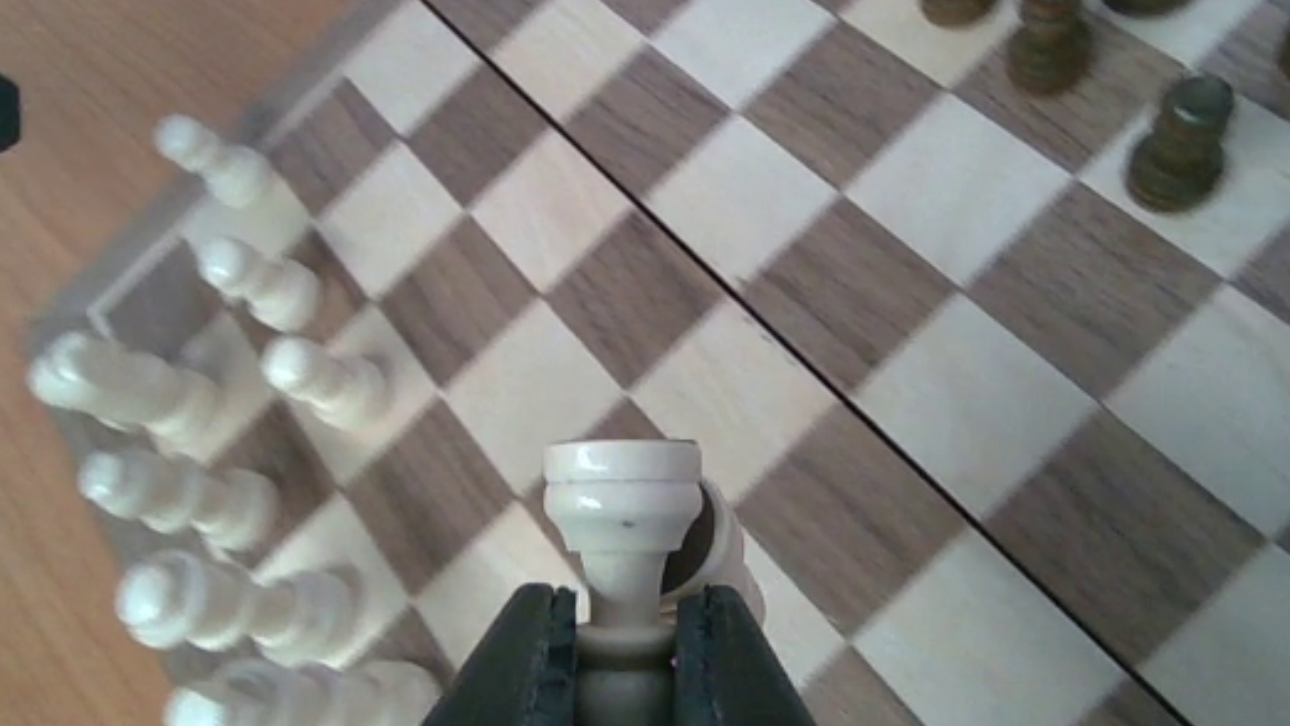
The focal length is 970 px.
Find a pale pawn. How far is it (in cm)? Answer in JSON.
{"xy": [282, 290], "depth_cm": 22.0}
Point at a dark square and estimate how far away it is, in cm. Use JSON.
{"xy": [1091, 287], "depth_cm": 16.8}
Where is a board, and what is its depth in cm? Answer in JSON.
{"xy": [1056, 460], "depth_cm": 15.9}
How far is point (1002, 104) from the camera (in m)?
0.186
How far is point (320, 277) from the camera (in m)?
0.230
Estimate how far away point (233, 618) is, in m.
0.167
